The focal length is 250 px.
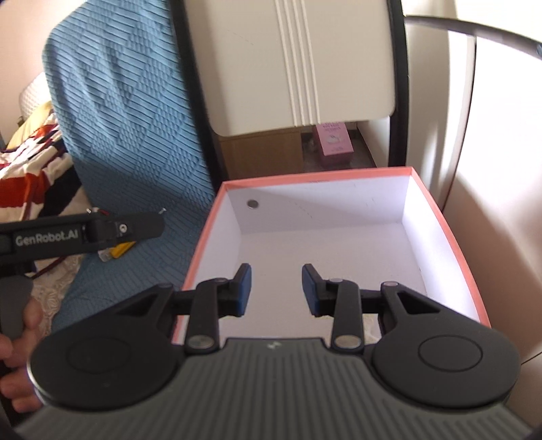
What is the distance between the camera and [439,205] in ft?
1.49

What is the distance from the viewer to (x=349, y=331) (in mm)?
60

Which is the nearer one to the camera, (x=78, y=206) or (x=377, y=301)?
(x=377, y=301)

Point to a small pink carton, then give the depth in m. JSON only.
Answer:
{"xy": [334, 144], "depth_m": 1.204}

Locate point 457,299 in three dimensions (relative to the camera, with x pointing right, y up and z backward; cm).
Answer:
(20.4, -10.3, -21.4)

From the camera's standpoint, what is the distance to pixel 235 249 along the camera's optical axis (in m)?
0.42

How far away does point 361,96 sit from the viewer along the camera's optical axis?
1.121ft

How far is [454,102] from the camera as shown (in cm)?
32.9

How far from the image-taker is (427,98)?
1.412 ft

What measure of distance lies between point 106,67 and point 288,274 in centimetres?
48.2

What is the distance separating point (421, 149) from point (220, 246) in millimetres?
498

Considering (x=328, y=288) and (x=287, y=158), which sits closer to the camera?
(x=328, y=288)

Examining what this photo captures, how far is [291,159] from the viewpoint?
3.665 ft

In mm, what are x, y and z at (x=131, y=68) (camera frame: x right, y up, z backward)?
(-244, 236, -330)

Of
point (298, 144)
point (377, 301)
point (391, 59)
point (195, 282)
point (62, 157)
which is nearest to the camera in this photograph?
point (377, 301)

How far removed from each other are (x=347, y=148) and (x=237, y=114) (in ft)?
3.06

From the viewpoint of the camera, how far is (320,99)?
349 millimetres

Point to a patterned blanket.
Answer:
(30, 176)

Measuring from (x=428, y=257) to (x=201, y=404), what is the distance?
1.164ft
